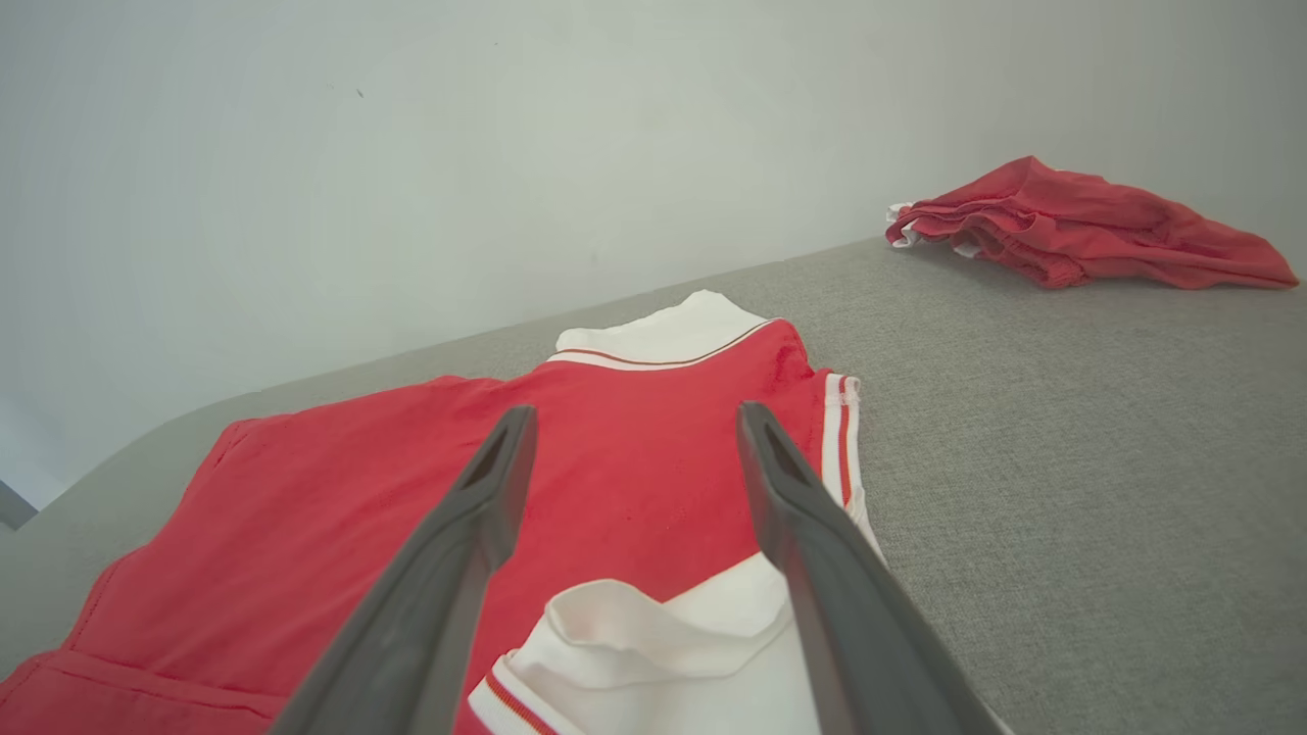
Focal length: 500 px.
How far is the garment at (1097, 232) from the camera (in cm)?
26.5
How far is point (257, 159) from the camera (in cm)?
58.1
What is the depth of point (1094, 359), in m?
0.237
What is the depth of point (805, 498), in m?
0.083
